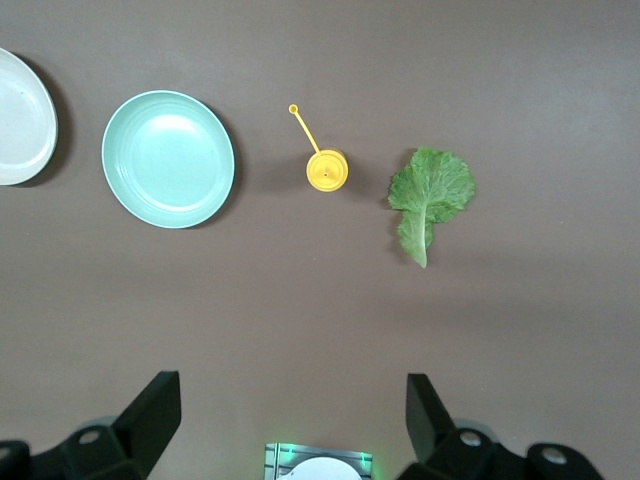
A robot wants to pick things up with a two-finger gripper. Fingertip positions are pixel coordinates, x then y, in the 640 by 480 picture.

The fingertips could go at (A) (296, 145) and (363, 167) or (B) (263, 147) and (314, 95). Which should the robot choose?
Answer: A

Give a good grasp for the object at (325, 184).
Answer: [[303, 179], [339, 145]]

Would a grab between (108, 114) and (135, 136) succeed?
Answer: Yes

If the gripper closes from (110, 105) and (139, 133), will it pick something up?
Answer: Yes

